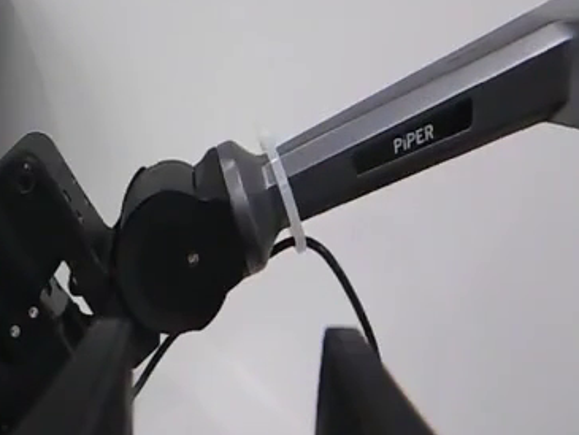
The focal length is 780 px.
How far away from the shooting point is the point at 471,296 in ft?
2.081

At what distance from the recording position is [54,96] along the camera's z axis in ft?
2.574

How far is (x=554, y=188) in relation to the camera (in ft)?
1.960

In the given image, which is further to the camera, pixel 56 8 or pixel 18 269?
pixel 56 8

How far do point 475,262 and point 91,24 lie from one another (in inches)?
16.72

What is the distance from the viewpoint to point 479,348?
25.18 inches

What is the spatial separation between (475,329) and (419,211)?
0.326ft

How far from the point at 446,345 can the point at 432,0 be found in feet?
0.891

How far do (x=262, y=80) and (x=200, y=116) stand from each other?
0.072 metres

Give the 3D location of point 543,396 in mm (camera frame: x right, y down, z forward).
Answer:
(189, 132, 627)

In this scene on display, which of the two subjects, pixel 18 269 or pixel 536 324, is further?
pixel 536 324

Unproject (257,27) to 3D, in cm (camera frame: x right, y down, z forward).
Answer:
(-2.7, -16.6, 67.5)

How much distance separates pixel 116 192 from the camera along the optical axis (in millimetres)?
762

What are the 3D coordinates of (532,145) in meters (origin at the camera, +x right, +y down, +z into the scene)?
(0.178, -0.054, 0.598)

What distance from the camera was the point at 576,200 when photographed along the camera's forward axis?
0.593 m

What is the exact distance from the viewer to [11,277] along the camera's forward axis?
0.987 feet

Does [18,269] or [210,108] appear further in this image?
[210,108]

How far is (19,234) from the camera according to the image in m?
0.302

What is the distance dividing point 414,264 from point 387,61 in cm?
16.5

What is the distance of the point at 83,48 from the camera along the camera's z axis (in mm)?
761

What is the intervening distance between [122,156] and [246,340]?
0.214m
